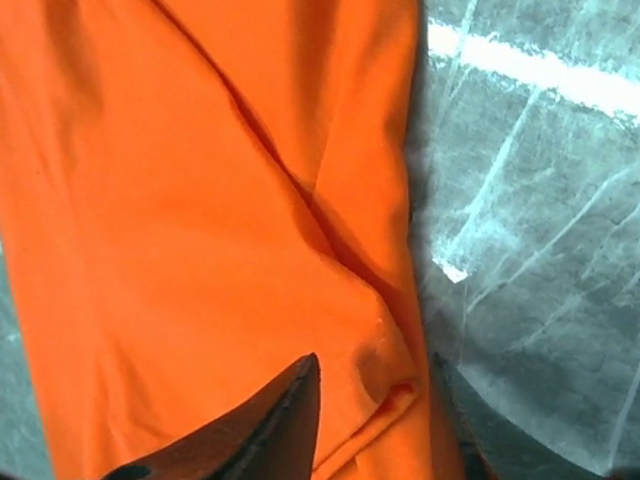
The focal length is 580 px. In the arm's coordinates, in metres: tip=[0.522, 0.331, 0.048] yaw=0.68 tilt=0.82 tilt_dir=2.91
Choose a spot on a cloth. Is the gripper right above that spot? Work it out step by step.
Cloth: at (188, 118)
Going straight down, the gripper lands at: (402, 354)
Error right in the picture: about -0.082 m
Error up in the picture: about 0.065 m
Picture right, in the arm's axes = (cos(yaw), sin(yaw)) = (cos(0.68), sin(0.68)) = (0.778, 0.629)
Picture up, in the arm's axes = (-sin(yaw), cos(yaw)) = (-0.629, 0.778)
Move = error right * picture right + error up * picture up = -0.082 * (0.778, 0.629) + 0.065 * (-0.629, 0.778) = (-0.105, -0.001) m
Goal = tip + move = (0.522, 0.331) + (-0.105, -0.001) = (0.417, 0.330) m
Length of the move = sqrt((-0.105)^2 + (-0.001)^2) = 0.105 m
Lined up (within 0.02 m)? 0.105 >= 0.02, so no
